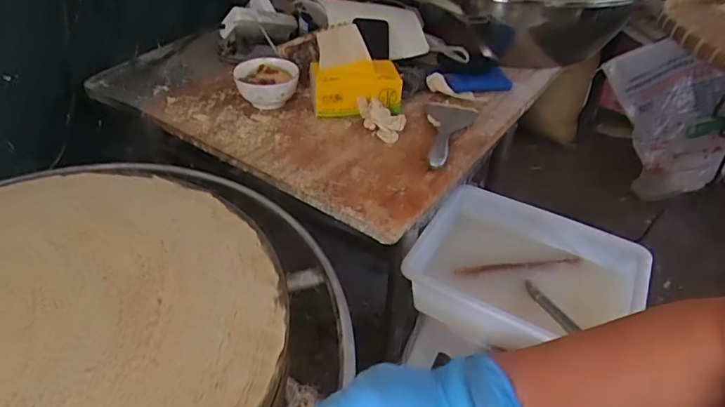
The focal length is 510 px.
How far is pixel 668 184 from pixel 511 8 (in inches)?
32.82

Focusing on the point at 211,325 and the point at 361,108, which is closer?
the point at 211,325

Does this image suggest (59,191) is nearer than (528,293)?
Yes

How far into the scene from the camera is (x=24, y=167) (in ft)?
3.675

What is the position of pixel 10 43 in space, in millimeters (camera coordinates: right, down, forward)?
(-707, -322, 1020)

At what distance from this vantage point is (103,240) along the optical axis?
25.94 inches

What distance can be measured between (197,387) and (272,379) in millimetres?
73

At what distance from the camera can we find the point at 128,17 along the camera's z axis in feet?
3.913

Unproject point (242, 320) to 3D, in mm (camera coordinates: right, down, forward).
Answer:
(-133, 129, 561)

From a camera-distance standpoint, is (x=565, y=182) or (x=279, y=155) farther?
(x=565, y=182)

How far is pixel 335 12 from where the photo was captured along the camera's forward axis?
1.165 metres

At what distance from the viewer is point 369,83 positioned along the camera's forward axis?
0.913 metres

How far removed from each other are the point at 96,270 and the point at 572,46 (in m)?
0.952

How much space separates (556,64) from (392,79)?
39.4 cm

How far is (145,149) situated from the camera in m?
1.286

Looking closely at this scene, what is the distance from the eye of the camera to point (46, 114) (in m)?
1.127

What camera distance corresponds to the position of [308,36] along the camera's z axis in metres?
1.097

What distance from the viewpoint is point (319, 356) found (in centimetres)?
116.6

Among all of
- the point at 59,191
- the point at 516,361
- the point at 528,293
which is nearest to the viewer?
the point at 516,361

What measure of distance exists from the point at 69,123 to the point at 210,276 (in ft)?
2.615

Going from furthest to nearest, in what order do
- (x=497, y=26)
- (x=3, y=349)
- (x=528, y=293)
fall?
(x=497, y=26)
(x=528, y=293)
(x=3, y=349)

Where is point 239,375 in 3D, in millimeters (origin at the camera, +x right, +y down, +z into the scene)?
(-122, 171, 506)

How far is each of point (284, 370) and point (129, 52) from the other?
98.2cm
